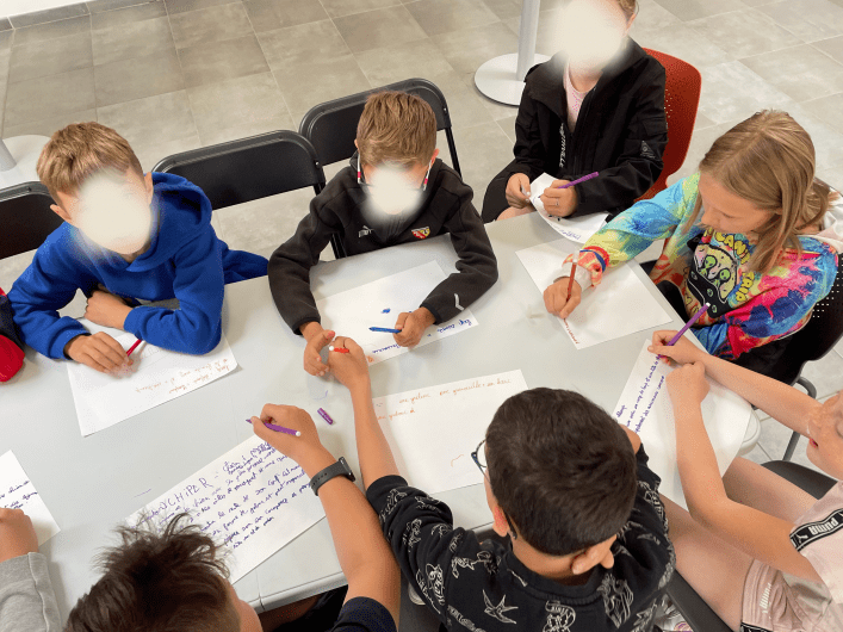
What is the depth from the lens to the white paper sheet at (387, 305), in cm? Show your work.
Edges: (323, 323), (446, 277)
Real size across the line of sight ≈ 27.6 cm
Apparent size = sqrt((446 - 323)^2 + (323 - 277)^2) = 131 px
Focal length ≈ 590 px
Distance = focal length * real size / apparent size = 590 * 27.6 / 131 = 124.3 cm
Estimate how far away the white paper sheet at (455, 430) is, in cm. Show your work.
Edges: (376, 416), (527, 386)
Real size across the line of sight ≈ 27.4 cm
Apparent size = sqrt((527 - 376)^2 + (416 - 386)^2) = 154 px
Distance = focal length * real size / apparent size = 590 * 27.4 / 154 = 105.0 cm
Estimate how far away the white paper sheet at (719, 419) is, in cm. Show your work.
Edges: (620, 395), (731, 463)
Real size across the line of sight ≈ 23.2 cm
Apparent size = sqrt((731 - 620)^2 + (463 - 395)^2) = 130 px
Distance = focal length * real size / apparent size = 590 * 23.2 / 130 = 105.3 cm
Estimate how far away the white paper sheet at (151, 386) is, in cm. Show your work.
Edges: (74, 402), (235, 359)
Real size across the line of sight ≈ 32.1 cm
Apparent size = sqrt((235 - 74)^2 + (402 - 359)^2) = 167 px
Distance = focal length * real size / apparent size = 590 * 32.1 / 167 = 113.4 cm
